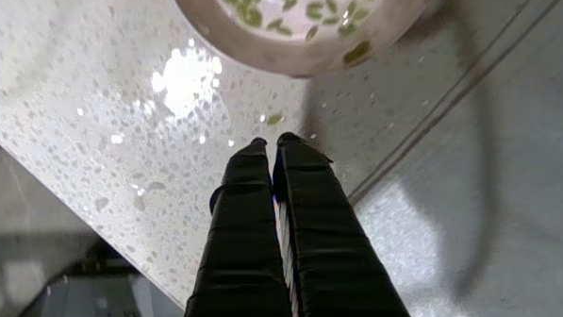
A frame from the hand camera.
The image puts the point at 93,100 at a depth of 315 mm.
The distance from the camera to the point at 388,0 is 301 mm.
Looking through the camera, the point at 239,40 is about 301 mm away.
The distance from the camera to the point at 553,69 is 303 mm.
The camera is separated from the point at 200,22 by 295 mm.
The point at 8,206 is at a depth of 1248 mm.
